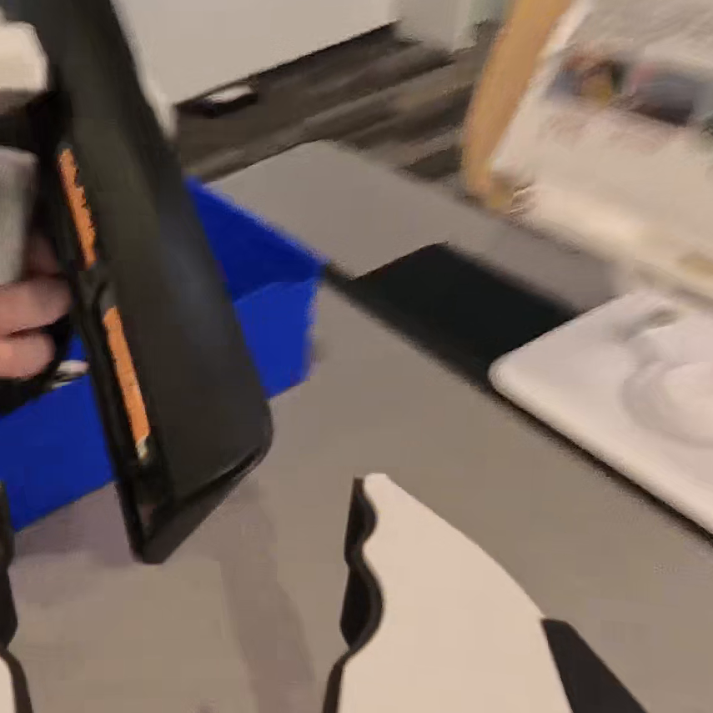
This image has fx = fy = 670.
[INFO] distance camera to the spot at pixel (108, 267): 13.8 centimetres
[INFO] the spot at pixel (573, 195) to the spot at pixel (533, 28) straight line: 9.8 centimetres
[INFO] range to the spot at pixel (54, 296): 24.8 centimetres
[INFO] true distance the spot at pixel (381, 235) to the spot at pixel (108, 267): 58.5 centimetres
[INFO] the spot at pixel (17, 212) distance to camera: 23.4 centimetres
